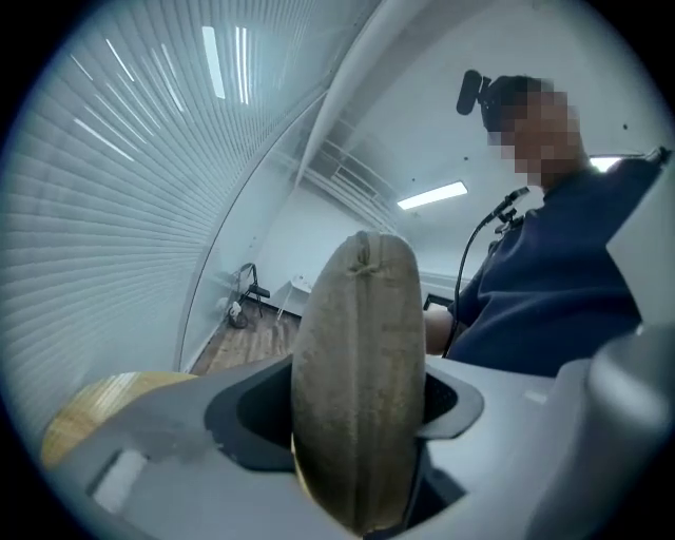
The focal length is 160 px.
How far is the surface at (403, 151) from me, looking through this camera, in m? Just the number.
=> 2.018
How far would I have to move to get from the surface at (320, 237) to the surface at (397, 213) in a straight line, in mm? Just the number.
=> 1822
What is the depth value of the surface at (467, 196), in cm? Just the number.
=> 212.6
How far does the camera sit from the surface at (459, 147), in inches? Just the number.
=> 59.2
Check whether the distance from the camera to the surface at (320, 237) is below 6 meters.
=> yes
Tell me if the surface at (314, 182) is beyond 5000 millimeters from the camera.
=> no
